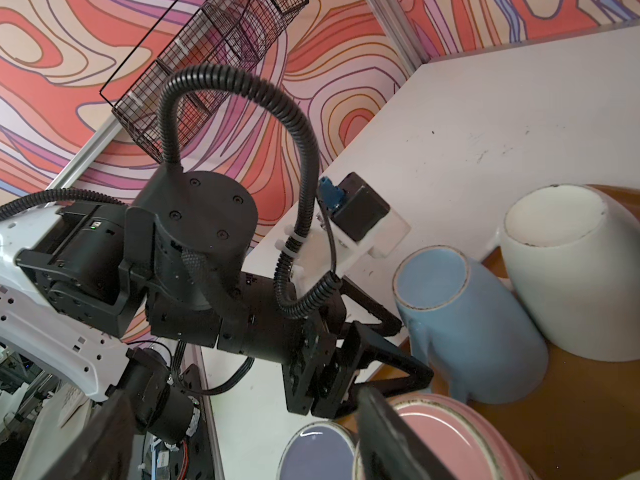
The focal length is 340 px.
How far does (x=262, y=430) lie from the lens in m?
0.419

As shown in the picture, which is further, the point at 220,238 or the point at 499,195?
the point at 499,195

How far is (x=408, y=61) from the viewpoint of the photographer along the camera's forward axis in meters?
0.796

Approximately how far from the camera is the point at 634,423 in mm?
270

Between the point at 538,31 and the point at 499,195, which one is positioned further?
the point at 538,31

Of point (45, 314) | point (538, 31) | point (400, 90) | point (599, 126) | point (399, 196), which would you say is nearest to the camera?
point (45, 314)

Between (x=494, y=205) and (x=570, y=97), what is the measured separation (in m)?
0.161

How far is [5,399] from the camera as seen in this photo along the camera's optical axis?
94.9 cm

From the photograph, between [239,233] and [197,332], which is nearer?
[239,233]

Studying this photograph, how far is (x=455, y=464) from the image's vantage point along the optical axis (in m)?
0.193

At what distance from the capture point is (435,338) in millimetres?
278

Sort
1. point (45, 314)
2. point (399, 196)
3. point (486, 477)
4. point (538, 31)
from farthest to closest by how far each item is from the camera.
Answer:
point (538, 31) → point (399, 196) → point (45, 314) → point (486, 477)

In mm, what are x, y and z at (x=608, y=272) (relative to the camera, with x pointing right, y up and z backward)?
(163, -16, -247)

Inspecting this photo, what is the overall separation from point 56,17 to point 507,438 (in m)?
0.796

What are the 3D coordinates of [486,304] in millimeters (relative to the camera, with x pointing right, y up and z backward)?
(109, -40, -269)

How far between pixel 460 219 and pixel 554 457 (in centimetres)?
23.4

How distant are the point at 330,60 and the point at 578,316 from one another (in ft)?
2.110

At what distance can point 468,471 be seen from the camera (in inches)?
7.40

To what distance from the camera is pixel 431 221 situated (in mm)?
474

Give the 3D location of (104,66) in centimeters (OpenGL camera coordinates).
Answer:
(-39.9, 30.5, -53.6)

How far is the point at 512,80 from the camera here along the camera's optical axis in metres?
0.558

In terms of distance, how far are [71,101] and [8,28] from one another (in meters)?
0.145

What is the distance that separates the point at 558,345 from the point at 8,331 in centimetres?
51.6
